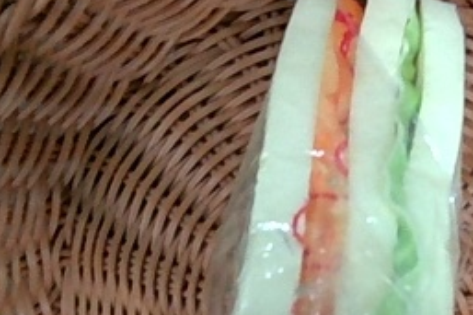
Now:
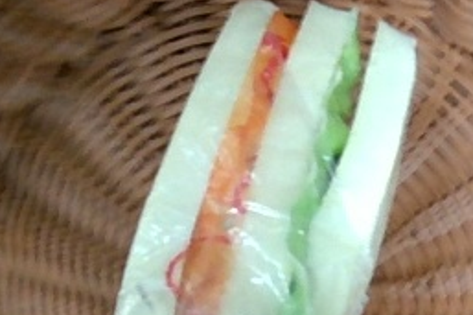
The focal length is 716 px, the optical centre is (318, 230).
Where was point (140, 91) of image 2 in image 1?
[219, 106]
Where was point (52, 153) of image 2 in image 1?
[121, 174]
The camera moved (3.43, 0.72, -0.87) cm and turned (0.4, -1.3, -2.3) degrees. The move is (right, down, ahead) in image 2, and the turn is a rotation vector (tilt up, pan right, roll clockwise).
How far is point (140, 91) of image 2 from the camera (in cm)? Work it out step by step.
Match in image 1: (219, 106)
Lens distortion: small
Without the rotation = (219, 106) rotated by (-0.4, 1.3, 2.3) degrees = (241, 108)
Disparity in x = 241 - 140 = 101 px
Pixels from centre = 241 - 318 = -77 px
Depth = (focal length * move right - pixels from centre * move ahead) / disparity = (716 * 3.43 - (-77) * (-0.87)) / 101 = (2455.88 - 66.99) / 101 = 2388.89 / 101 = 23.7 cm
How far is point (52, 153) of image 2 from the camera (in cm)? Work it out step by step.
Match in image 1: (121, 174)
Lens distortion: small
Without the rotation = (121, 174) rotated by (-0.4, 1.3, 2.3) degrees = (141, 172)
Disparity in x = 141 - 52 = 89 px
Pixels from centre = 141 - 318 = -177 px
Depth = (focal length * move right - pixels from centre * move ahead) / disparity = (716 * 3.43 - (-177) * (-0.87)) / 89 = (2455.88 - 153.99) / 89 = 2301.89 / 89 = 25.9 cm
